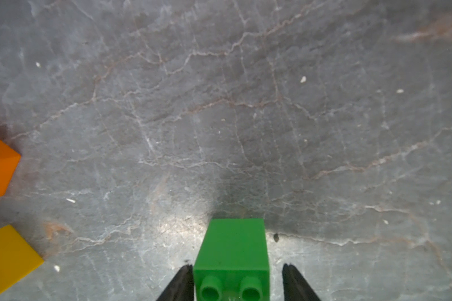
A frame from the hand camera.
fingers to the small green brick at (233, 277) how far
2.0 cm.
